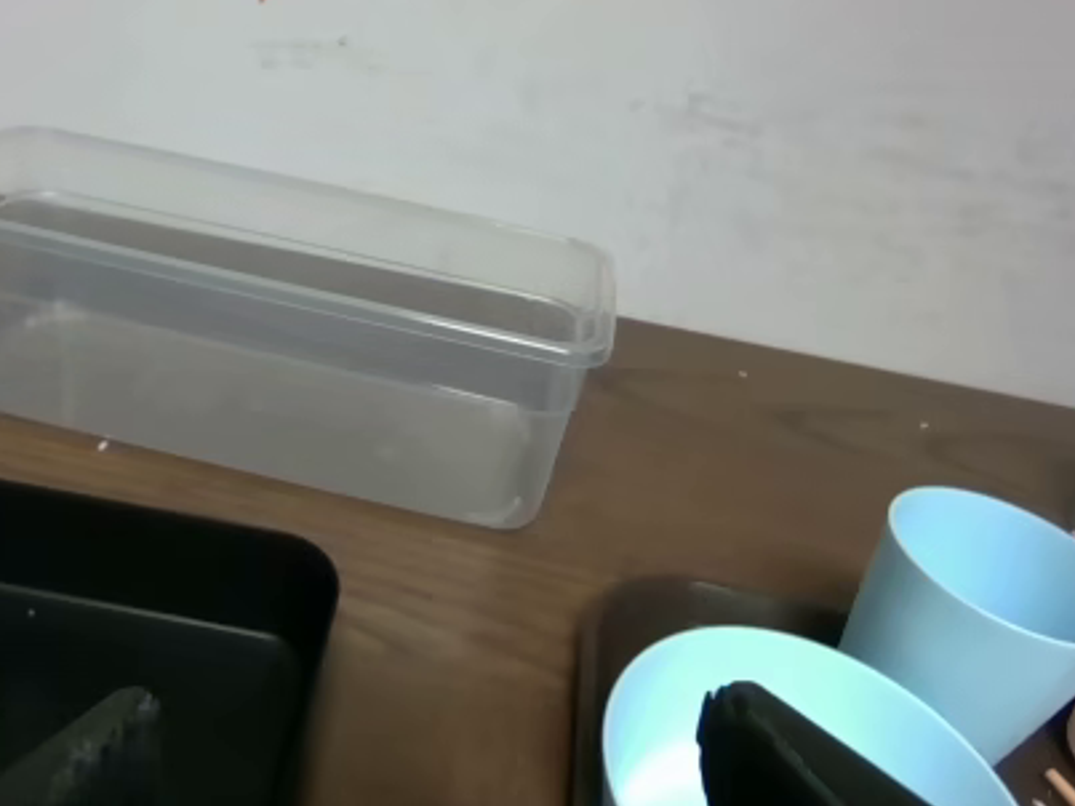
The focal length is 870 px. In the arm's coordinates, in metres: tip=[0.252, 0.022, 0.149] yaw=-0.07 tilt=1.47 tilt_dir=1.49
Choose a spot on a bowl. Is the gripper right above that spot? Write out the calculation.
Bowl: at (662, 759)
Going straight down, the gripper lands: below the image
Error right in the image ≈ 0.101 m
Error up in the image ≈ 0.118 m
Image right, in the arm's axes = (cos(yaw), sin(yaw)) = (cos(-0.07), sin(-0.07)) = (0.998, -0.070)
Image up, in the arm's axes = (-sin(yaw), cos(yaw)) = (0.070, 0.998)
Move = error right × image right + error up × image up = 0.101 × (0.998, -0.070) + 0.118 × (0.070, 0.998) = (0.109, 0.111) m
Goal = tip + move = (0.252, 0.022) + (0.109, 0.111) = (0.361, 0.133) m
Length of the move = √(0.109² + 0.111²) = 0.156 m
Lined up (within 0.02 m)? 0.156 ≥ 0.02, so no
